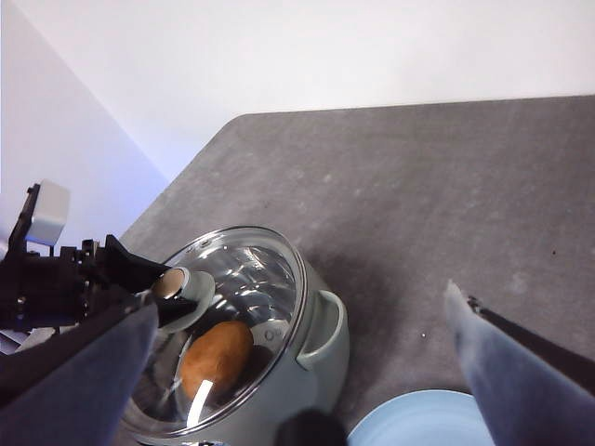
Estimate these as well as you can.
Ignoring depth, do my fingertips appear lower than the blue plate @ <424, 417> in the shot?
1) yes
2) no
2)
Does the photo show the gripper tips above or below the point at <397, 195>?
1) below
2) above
1)
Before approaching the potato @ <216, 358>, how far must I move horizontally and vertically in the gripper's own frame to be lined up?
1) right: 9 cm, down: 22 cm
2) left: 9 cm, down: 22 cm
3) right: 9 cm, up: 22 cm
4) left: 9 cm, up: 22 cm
2)
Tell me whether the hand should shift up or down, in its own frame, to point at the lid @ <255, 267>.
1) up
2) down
2)
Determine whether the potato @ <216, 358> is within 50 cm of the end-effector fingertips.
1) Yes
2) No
1)
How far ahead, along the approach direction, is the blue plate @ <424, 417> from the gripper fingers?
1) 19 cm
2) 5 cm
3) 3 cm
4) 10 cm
1)
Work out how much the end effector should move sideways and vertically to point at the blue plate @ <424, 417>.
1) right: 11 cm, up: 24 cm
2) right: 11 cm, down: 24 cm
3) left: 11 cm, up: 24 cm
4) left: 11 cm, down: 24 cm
2)
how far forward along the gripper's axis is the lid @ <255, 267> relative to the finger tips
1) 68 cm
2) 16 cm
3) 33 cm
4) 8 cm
3)
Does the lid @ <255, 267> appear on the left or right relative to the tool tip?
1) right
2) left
2)
